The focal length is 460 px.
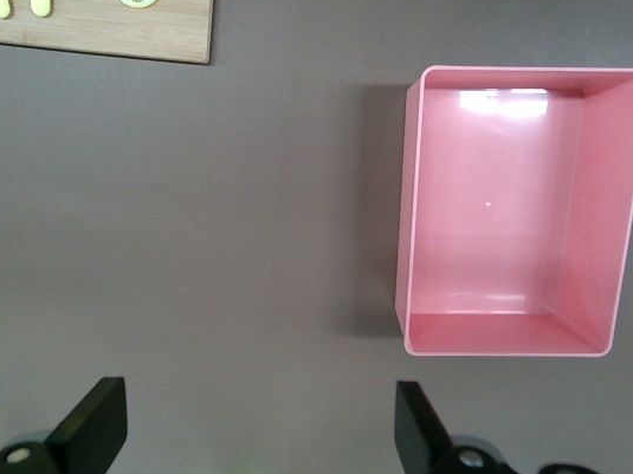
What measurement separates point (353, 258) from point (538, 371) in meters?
0.313

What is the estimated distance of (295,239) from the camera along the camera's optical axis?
1.982ft

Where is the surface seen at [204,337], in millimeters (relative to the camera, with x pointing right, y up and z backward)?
(-156, -139, -632)

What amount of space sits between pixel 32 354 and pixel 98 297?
0.134 metres

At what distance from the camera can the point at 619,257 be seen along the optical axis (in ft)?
1.720

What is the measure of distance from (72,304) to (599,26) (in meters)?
0.762

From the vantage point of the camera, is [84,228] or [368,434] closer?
[84,228]

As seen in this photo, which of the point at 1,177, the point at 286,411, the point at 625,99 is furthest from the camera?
the point at 286,411

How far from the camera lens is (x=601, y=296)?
55.2cm

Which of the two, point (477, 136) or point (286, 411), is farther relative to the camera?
point (286, 411)

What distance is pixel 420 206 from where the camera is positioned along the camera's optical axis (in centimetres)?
59.6

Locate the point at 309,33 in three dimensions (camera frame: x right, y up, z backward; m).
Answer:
(-0.009, 0.246, -0.546)

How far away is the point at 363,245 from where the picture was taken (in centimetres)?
61.0

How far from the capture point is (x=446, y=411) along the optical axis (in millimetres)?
671

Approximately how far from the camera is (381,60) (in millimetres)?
556

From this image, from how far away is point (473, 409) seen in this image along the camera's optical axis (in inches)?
26.41

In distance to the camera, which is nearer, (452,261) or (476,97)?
(476,97)

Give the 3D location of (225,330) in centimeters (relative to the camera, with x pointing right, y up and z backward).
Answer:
(-12.6, -12.9, -63.0)

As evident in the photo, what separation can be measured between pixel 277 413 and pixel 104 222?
35.9 cm

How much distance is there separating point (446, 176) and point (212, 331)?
0.375 metres

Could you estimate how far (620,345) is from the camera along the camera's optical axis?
0.655m

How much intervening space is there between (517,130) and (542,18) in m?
0.134

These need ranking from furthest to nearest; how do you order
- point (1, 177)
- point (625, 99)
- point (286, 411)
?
point (286, 411)
point (1, 177)
point (625, 99)
